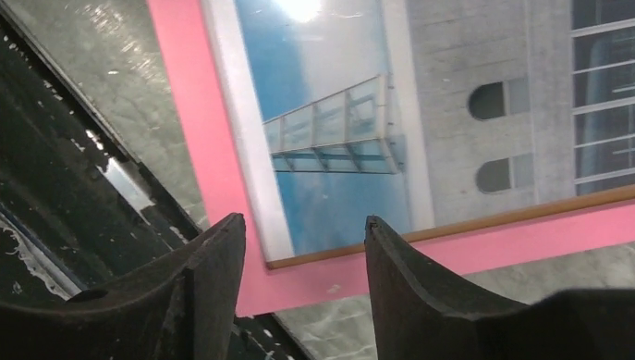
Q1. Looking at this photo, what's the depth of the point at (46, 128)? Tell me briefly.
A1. From the lens, the point at (46, 128) is about 18.9 centimetres away.

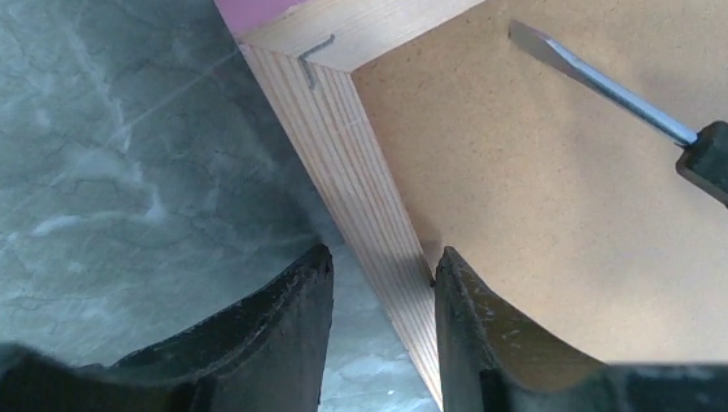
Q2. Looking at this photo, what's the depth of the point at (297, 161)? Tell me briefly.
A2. From the lens, the point at (297, 161) is about 13.1 centimetres away.

